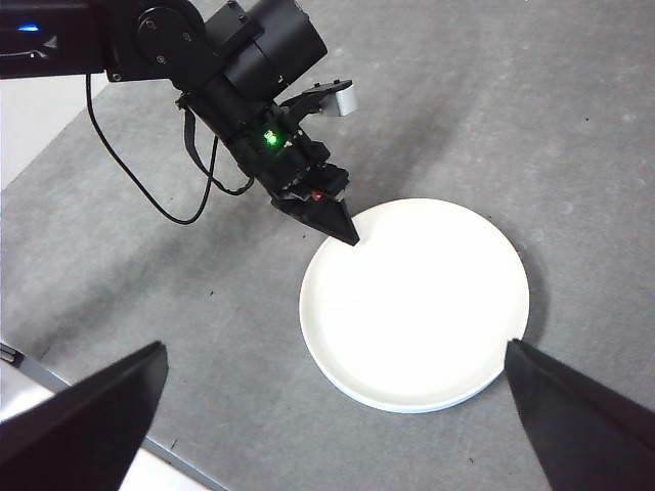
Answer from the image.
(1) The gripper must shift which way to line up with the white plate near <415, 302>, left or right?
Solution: right
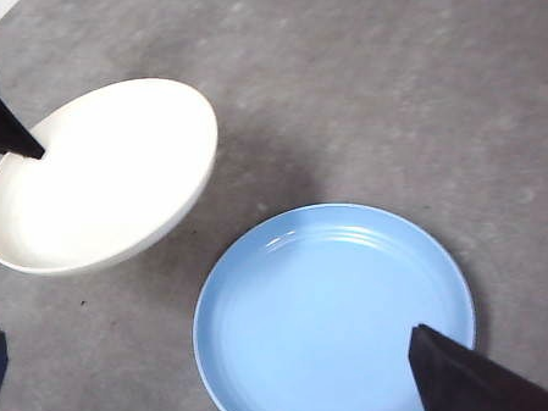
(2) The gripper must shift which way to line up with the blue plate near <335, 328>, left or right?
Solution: right
